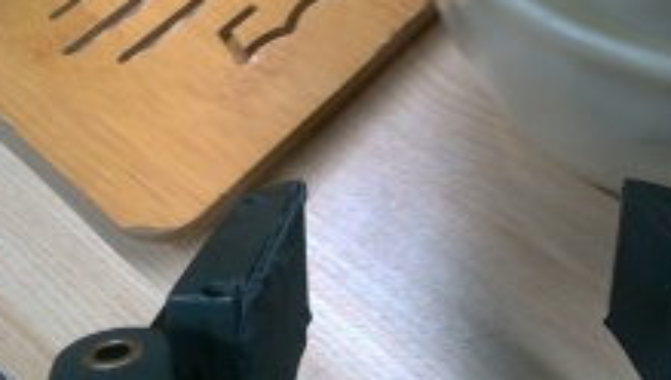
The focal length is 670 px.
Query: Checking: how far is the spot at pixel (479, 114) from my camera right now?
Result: 0.159 m or so.
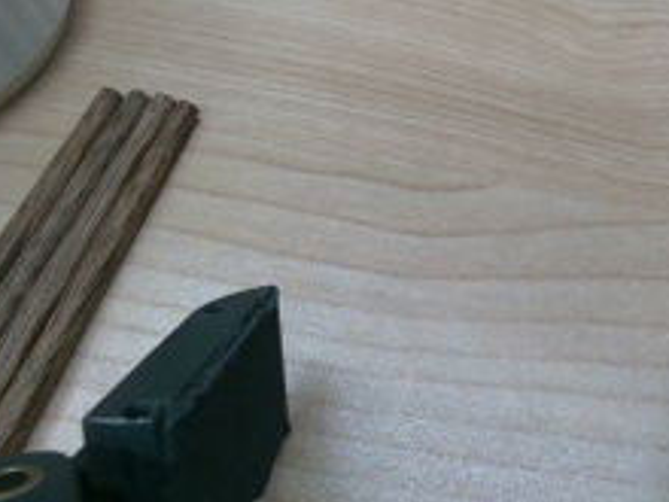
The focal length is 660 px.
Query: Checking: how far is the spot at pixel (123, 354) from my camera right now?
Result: 0.117 m or so.
